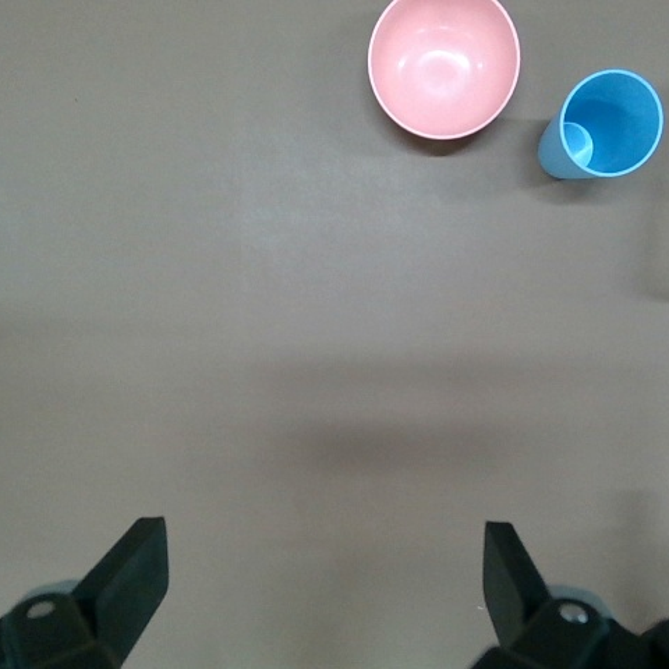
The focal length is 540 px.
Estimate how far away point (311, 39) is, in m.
0.52
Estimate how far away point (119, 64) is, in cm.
52.9
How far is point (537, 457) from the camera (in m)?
0.58
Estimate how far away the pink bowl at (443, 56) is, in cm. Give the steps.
Physical size ≈ 13.2 cm
Edge pixels: (370, 69), (517, 69)
Apparent size = 517 - 370 = 147 px
Distance from the camera = focal length * physical size / apparent size = 540 * 13.2 / 147 = 48.5 cm
